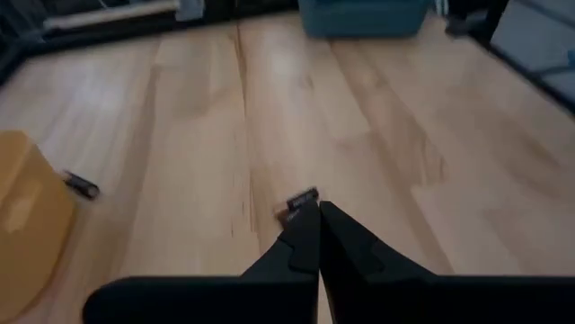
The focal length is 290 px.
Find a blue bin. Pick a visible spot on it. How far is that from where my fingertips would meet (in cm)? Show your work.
Where the fingertips would meet: at (316, 215), depth ≈ 11.0 cm
Blue bin: at (334, 18), depth ≈ 42.5 cm
Forward = object depth − fingertip depth = 42.5 − 11.0 = 31.5 cm
Right of the fingertips ≈ 5.6 cm
Down from the fingertips ≈ -23.3 cm
Straight-line distance = √(forward² + right² + down²) = √(31.5² + 5.6² + (-23.3)²) = 39.6 cm
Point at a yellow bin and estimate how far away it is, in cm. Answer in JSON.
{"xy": [37, 199], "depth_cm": 22.4}
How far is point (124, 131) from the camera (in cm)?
35.5
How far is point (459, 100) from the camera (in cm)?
33.1
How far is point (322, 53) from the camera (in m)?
0.433
